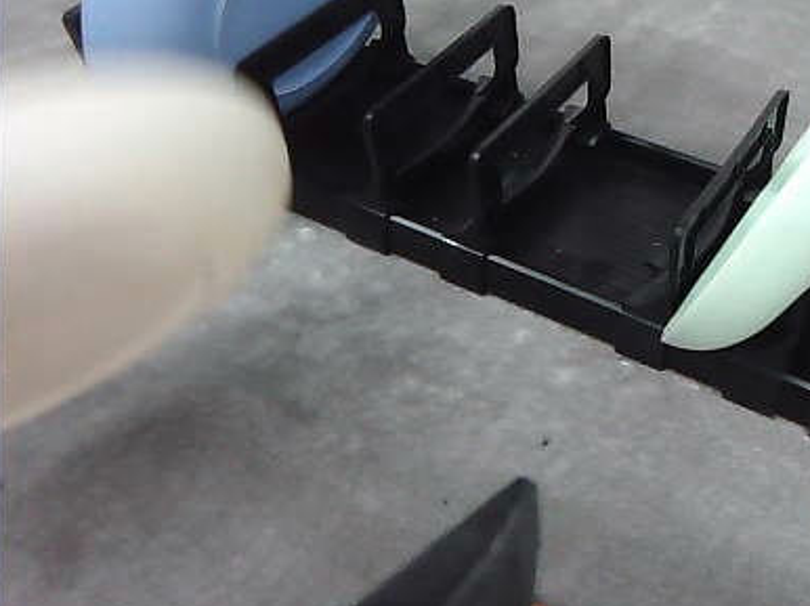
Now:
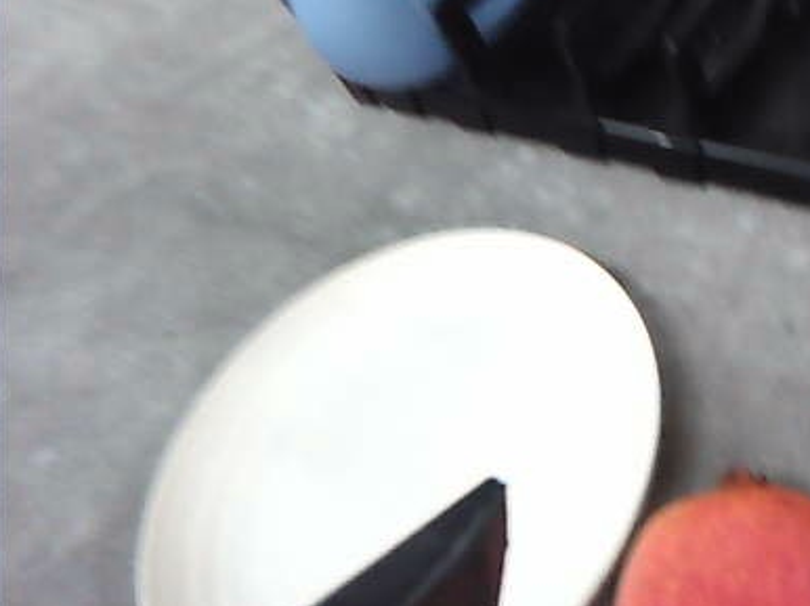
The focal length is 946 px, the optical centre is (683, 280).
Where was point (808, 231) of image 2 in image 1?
[576, 352]
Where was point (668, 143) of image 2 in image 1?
[455, 247]
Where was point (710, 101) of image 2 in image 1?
[503, 216]
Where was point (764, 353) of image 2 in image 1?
[517, 463]
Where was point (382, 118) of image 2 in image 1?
hidden
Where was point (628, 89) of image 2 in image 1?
[422, 187]
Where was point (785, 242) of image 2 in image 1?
[553, 359]
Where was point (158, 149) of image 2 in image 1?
out of view
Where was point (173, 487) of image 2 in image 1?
out of view
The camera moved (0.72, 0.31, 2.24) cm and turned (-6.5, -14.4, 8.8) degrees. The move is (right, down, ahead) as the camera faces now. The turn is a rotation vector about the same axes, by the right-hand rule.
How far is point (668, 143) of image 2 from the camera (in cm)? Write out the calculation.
In image 1: (455, 247)
Lens distortion: small
Without the rotation = (455, 247) rotated by (6.5, 14.4, -8.8) degrees = (685, 158)
Parallax in x = 685 - 668 = 17 px
Pixels from centre = 685 - 683 = 2 px
Depth = (focal length * move right - pixels from centre * move ahead) / parallax = (946 * 0.72 - 2 * 2.24) / 17 = (681.12 - 4.48) / 17 = 676.64 / 17 = 39.8 cm
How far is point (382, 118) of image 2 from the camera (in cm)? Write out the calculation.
In image 1: hidden, so can't triangulate
Estimated depth ~ 50.3 cm
